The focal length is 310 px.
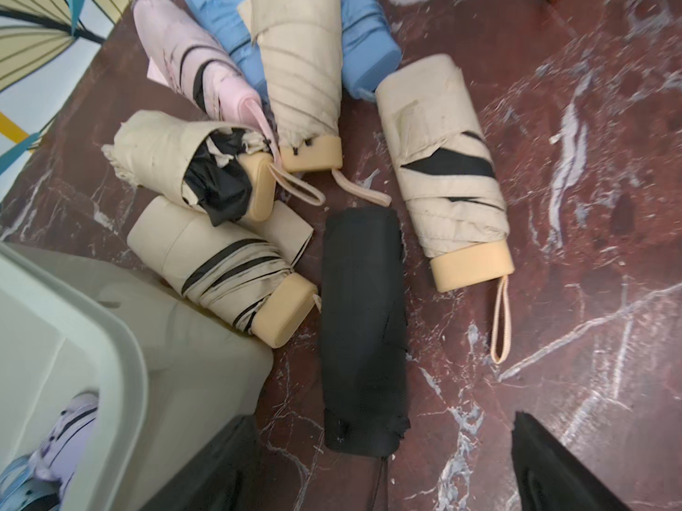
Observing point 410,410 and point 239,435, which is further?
point 410,410

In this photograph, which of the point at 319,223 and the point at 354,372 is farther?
the point at 319,223

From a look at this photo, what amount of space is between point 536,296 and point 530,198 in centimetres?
6.8

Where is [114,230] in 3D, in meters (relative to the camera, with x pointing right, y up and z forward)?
(-0.238, 0.025, 0.368)

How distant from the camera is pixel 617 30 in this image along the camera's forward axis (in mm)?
208

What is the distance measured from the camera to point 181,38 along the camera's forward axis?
289 mm

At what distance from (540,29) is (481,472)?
318mm

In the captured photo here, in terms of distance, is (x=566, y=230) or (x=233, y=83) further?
(x=233, y=83)

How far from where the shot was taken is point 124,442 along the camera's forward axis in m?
0.14

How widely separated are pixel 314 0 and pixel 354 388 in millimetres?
263

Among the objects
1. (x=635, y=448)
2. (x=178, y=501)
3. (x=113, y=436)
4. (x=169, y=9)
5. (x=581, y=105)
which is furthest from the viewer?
(x=169, y=9)

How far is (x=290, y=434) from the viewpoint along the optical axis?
0.854ft

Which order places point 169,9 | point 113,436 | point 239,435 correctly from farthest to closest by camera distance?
point 169,9 > point 113,436 > point 239,435

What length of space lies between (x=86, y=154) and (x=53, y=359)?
22.7 cm

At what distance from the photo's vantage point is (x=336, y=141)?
258mm

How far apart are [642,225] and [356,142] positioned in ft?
0.73

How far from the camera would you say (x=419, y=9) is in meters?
0.27

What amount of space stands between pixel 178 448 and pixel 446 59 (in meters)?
0.29

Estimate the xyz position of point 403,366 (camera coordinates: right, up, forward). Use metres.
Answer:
(0.043, -0.071, 0.209)

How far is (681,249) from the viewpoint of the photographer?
177mm

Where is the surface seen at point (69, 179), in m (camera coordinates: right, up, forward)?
(-0.313, 0.085, 0.410)

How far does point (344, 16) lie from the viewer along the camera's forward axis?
0.26 metres

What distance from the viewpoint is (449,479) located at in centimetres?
21.2
